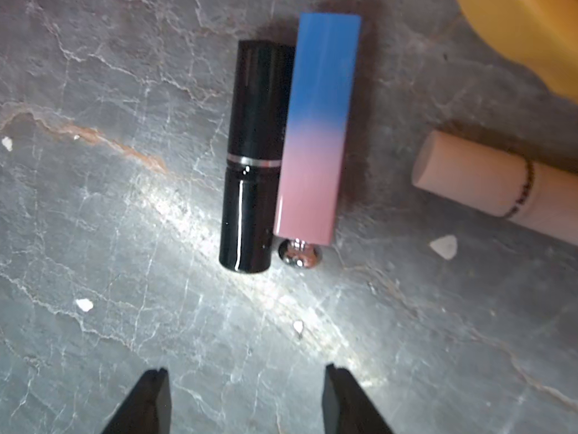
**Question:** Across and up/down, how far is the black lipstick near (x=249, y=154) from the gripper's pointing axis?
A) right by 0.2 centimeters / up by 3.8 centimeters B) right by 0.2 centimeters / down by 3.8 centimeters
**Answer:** A) right by 0.2 centimeters / up by 3.8 centimeters

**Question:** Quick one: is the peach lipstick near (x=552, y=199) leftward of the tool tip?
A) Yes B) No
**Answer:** B) No

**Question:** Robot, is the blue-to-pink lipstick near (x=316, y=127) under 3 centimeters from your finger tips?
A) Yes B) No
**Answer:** B) No

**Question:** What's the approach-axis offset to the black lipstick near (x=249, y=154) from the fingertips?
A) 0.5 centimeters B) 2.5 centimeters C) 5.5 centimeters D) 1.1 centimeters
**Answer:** C) 5.5 centimeters

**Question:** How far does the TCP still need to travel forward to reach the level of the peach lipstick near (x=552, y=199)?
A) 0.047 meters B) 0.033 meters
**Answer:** B) 0.033 meters

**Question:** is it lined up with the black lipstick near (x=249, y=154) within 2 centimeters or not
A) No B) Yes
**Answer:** A) No

